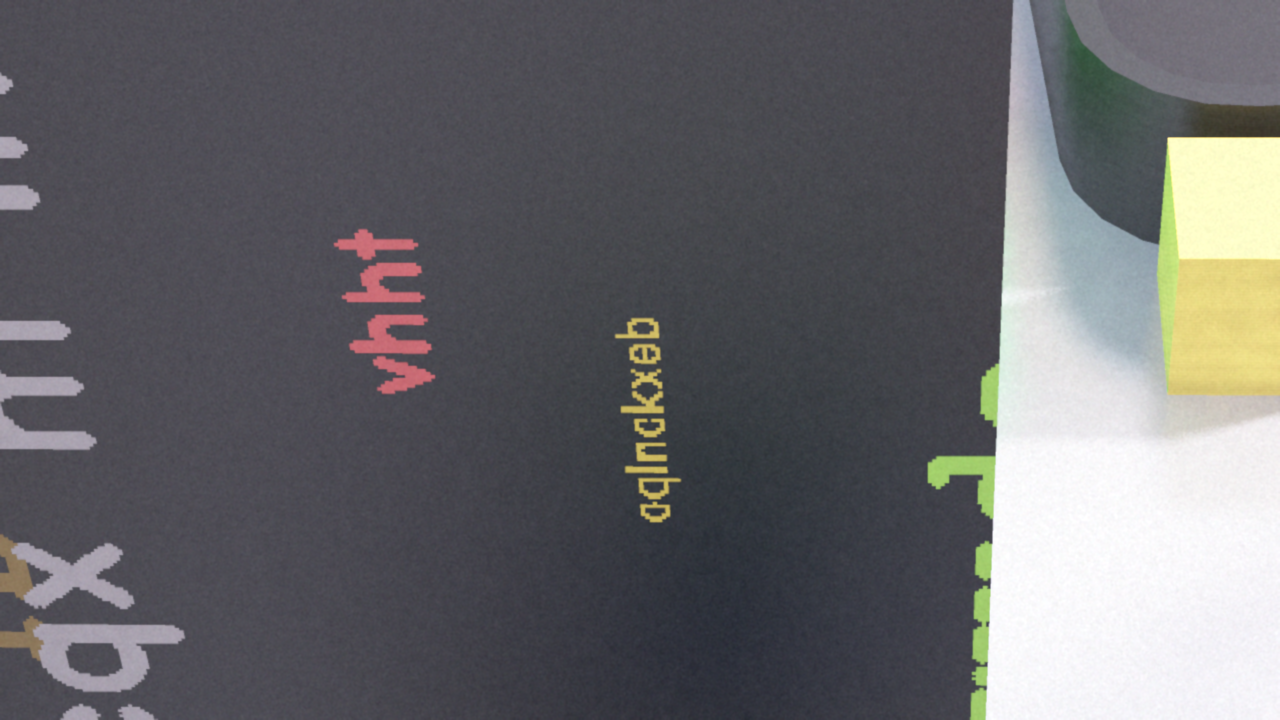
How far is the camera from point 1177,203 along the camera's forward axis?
0.475m

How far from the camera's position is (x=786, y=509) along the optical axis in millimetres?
232

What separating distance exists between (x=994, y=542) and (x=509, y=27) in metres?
0.273

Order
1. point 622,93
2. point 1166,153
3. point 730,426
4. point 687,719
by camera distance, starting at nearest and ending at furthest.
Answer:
point 622,93
point 730,426
point 687,719
point 1166,153

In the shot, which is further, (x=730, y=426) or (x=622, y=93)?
(x=730, y=426)

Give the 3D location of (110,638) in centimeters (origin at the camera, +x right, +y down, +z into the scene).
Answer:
(-4.1, 2.1, 24.6)

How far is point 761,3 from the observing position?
0.200 metres

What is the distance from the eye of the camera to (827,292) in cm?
21.7

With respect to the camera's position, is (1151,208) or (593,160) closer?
(593,160)

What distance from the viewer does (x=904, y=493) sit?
230 millimetres

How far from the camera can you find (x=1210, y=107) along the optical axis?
0.488 m

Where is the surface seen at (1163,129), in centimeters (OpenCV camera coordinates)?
(8.1, -3.6, 49.5)

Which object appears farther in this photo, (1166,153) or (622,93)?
(1166,153)

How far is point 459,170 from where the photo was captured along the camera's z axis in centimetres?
21.1

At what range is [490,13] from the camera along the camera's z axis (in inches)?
7.95

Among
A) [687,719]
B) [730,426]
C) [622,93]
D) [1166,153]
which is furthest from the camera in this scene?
[1166,153]

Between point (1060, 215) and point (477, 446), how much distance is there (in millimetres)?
301

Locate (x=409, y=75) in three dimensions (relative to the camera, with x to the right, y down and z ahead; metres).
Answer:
(-0.015, -0.018, 0.206)

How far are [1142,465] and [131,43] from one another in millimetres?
292

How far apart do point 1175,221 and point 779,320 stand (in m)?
0.265

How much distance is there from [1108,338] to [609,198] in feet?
0.961

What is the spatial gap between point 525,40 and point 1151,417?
29.3cm

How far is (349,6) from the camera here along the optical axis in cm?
20.2
